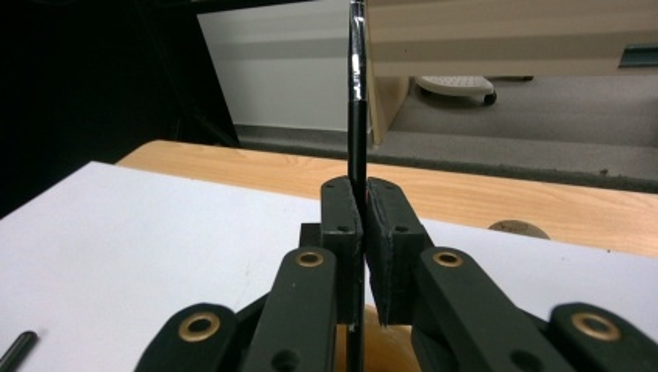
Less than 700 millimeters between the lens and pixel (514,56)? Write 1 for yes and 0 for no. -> 0
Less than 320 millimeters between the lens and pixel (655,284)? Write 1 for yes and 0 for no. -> 1
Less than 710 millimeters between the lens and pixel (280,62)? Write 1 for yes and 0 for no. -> 0
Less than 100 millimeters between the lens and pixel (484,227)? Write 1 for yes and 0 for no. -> 0
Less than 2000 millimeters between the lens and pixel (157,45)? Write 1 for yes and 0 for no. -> 1
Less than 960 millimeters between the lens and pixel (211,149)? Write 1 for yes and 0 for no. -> 1
